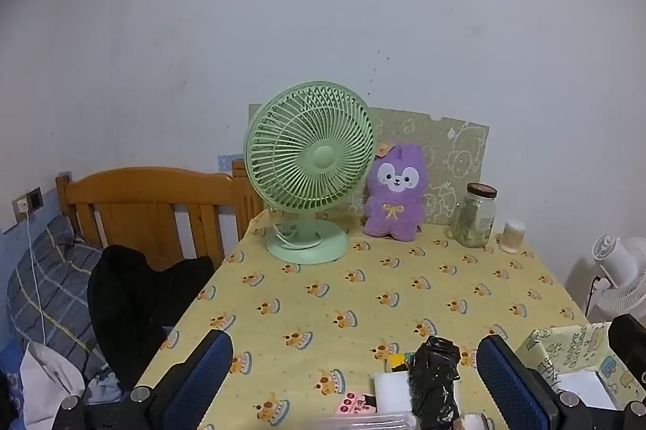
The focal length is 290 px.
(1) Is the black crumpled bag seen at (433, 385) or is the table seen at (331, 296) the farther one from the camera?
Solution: The table
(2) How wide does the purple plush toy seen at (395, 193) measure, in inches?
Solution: 5.1 inches
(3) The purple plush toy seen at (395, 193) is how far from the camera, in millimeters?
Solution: 620 millimeters
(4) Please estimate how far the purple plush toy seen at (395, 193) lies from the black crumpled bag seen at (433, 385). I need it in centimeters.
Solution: 44.8 centimeters
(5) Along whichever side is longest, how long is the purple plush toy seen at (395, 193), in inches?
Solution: 8.8 inches
